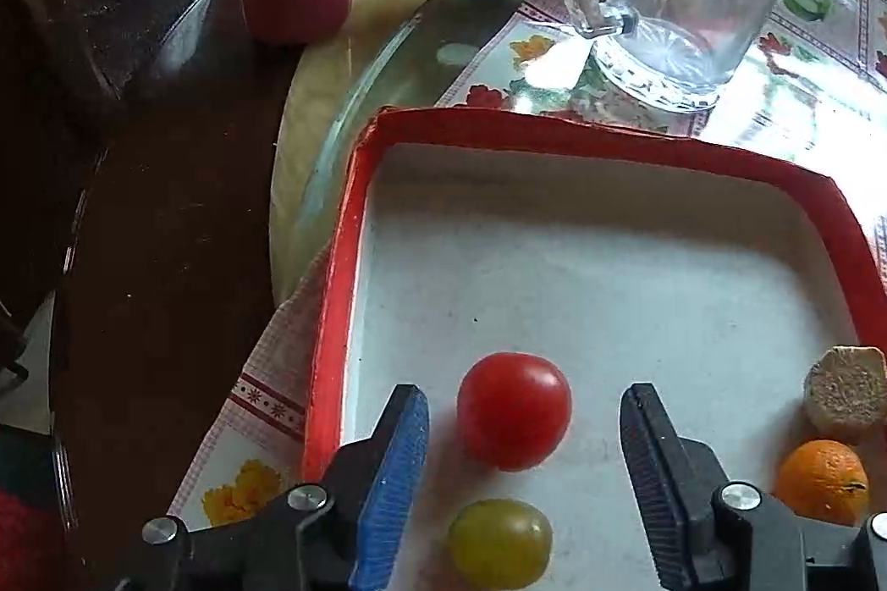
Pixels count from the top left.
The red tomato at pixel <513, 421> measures 31 millimetres across.
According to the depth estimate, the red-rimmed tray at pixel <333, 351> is 134 millimetres from the camera.
